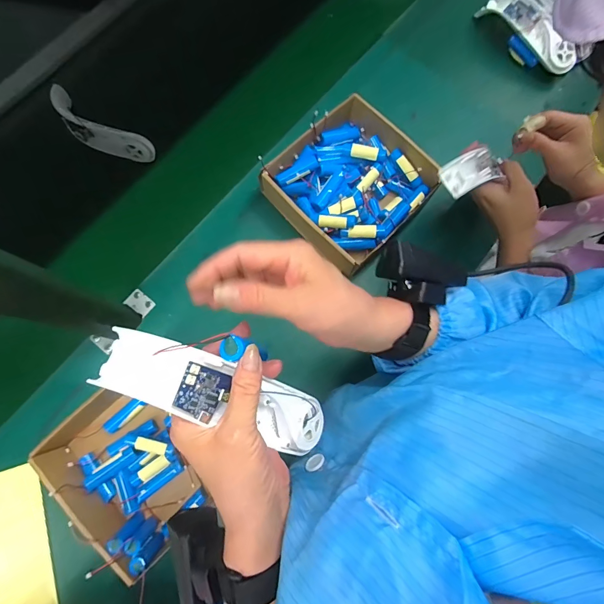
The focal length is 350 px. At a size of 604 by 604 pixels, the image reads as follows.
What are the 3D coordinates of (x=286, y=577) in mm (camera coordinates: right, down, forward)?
(-10, 167, 213)

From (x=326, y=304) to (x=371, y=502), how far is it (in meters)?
0.125

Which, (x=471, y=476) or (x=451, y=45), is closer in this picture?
(x=471, y=476)

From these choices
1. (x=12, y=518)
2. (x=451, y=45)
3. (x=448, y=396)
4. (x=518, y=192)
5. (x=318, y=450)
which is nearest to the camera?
(x=448, y=396)

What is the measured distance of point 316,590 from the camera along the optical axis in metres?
0.193

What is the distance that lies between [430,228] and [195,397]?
1.394 feet

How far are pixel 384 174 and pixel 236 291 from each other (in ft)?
1.258

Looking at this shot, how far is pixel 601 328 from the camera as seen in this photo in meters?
0.185

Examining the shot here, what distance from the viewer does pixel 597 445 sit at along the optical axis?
0.524 feet

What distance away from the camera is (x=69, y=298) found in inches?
13.87

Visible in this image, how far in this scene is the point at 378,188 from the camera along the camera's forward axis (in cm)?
53.9

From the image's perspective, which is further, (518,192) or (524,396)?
(518,192)

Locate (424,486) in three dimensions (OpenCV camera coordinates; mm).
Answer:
(70, 105, 200)

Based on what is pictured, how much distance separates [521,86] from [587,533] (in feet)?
2.095

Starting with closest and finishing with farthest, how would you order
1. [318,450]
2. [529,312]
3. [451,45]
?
[529,312], [318,450], [451,45]

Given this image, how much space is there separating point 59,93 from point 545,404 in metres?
0.722

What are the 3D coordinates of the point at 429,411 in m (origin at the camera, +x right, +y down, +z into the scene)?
(0.079, 0.068, 0.219)

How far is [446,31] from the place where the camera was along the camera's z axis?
0.579 meters

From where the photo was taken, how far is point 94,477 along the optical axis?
43.2 cm

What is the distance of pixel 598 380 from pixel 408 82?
568 millimetres

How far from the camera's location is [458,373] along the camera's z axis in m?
0.236

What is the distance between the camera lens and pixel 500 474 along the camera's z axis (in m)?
0.185

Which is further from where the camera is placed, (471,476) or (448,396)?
(448,396)
